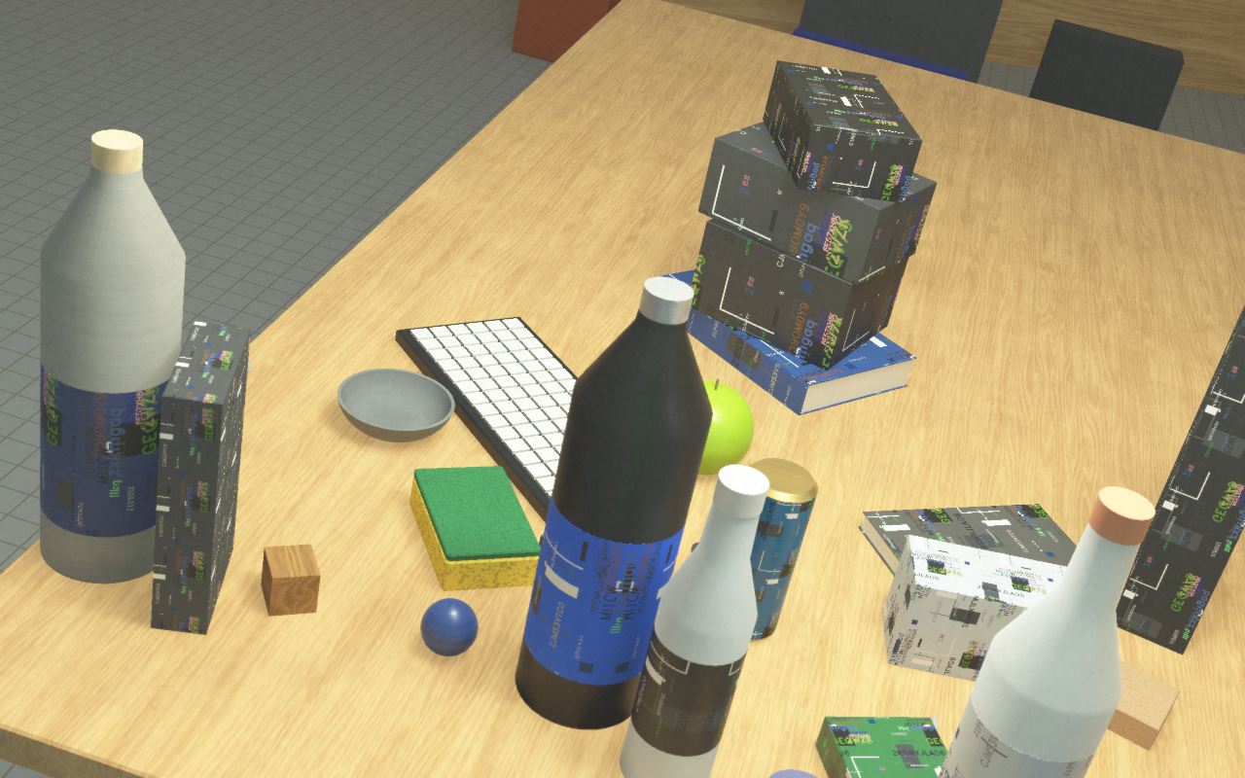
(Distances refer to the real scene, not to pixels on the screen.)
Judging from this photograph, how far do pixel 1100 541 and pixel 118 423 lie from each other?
612 mm

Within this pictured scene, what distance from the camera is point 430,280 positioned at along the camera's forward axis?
154.6 cm

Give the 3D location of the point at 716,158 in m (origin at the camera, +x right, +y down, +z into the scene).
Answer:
(0.089, -0.219, 1.466)

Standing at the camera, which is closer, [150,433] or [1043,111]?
[150,433]

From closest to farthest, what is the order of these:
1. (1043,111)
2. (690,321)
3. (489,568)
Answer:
(489,568) → (690,321) → (1043,111)

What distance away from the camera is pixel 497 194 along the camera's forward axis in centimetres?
176.1

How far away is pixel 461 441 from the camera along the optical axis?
130.4 cm

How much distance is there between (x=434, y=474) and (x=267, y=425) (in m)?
0.168

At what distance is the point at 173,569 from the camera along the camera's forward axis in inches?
39.76

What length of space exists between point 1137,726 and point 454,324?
0.695 meters

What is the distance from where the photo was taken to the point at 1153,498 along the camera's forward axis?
144.5cm

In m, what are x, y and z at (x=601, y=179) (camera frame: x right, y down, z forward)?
(-0.025, -0.252, 1.857)

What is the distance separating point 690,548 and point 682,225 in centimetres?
63.6

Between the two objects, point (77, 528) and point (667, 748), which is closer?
point (667, 748)

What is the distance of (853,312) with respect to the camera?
1459 millimetres

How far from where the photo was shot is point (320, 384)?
133.9 cm

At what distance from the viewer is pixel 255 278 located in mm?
2748
